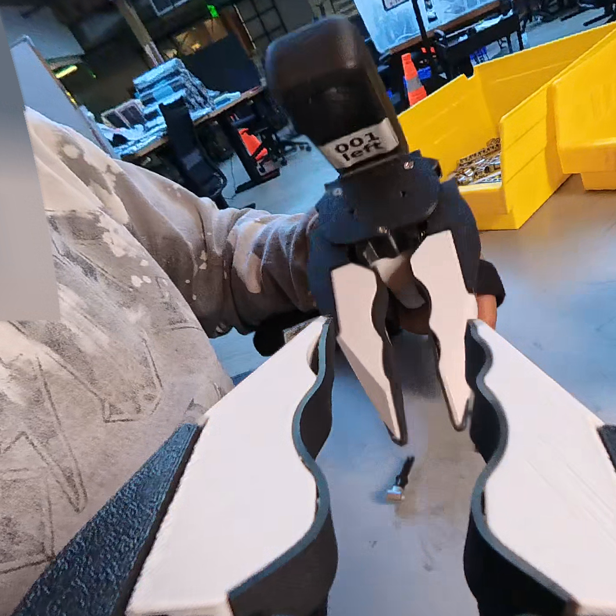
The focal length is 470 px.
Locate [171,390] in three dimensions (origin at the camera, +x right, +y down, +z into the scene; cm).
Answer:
(-8.6, 5.9, 33.1)

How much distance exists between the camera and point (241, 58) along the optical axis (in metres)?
5.689

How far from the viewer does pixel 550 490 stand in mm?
69

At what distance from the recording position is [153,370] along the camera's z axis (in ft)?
1.076

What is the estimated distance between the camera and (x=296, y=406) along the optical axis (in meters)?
0.099

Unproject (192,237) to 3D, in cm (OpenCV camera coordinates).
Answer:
(-9.5, -5.6, 46.0)

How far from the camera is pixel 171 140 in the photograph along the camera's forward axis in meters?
4.450

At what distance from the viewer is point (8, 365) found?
26.3 centimetres

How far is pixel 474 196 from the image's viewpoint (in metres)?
0.442

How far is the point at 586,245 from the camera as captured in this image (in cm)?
35.7

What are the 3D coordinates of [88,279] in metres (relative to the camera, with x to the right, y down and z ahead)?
(-0.129, -0.012, 0.329)

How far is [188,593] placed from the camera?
0.064 metres
